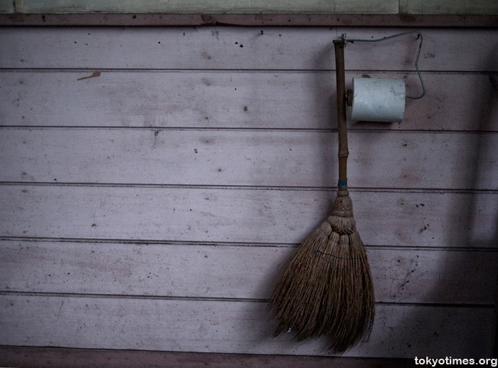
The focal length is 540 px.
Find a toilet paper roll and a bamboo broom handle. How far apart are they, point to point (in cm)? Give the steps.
Toilet paper roll: at (378, 100), depth ≈ 113.6 cm
Bamboo broom handle: at (342, 112), depth ≈ 116.5 cm
Gap across the image ≈ 7.3 cm
Depth gap = 116.5 − 113.6 = 2.9 cm
Total distance = √(gap across the image² + depth gap²) = √(7.3² + 2.9²) = 7.9 cm
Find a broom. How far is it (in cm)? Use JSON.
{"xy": [328, 265], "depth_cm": 118.7}
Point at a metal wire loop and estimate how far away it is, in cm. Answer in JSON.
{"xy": [392, 37], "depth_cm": 119.0}
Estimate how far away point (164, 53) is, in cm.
123.2
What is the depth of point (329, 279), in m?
1.190
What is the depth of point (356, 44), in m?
1.206
